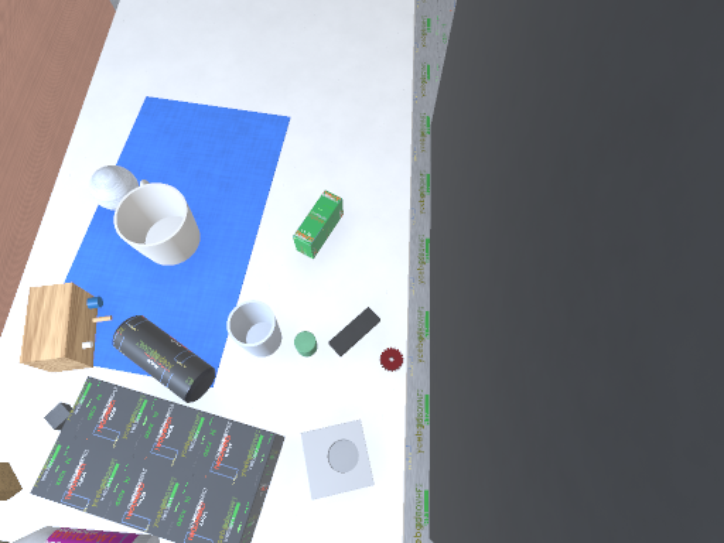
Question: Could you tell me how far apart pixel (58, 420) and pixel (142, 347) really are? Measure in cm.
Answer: 14

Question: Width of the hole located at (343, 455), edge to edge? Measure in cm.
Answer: 4

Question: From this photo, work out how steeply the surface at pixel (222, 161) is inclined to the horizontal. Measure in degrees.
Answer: 0

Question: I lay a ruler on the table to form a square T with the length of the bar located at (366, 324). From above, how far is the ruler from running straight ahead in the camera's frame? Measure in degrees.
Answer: 43

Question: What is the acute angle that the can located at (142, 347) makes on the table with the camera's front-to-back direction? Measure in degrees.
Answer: 56

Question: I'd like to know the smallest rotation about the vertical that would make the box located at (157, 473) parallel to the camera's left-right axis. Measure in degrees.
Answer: 16

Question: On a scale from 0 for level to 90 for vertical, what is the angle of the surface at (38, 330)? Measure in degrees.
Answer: 0

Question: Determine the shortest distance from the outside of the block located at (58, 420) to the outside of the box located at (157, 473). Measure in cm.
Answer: 3

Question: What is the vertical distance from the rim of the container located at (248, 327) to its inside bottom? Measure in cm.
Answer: 8

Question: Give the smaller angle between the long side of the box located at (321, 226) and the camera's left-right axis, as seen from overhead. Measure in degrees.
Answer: 60

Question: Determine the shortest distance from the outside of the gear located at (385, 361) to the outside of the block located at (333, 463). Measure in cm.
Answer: 8

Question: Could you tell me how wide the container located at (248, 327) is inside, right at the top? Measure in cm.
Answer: 5

